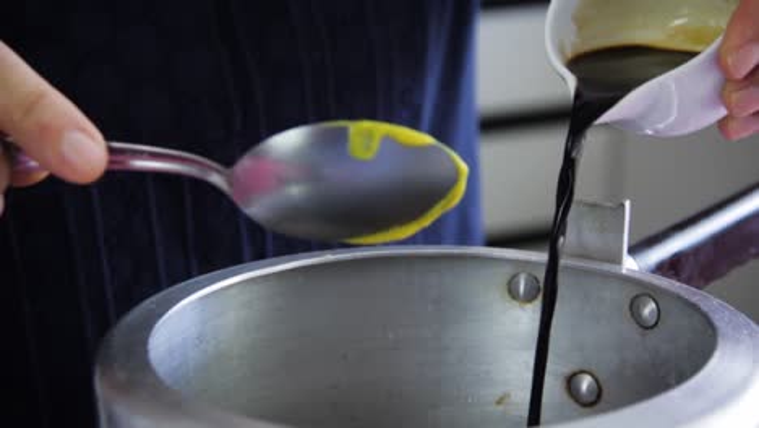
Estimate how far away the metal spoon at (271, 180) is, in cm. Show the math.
Edges: (107, 169), (468, 169)
Real size across the line of sight: about 10.8 cm
Size in the image = 468 - 107 = 361 px
Focal length: about 2090 px
Distance = focal length * real size / size in the image = 2090 * 10.8 / 361 = 62.5 cm
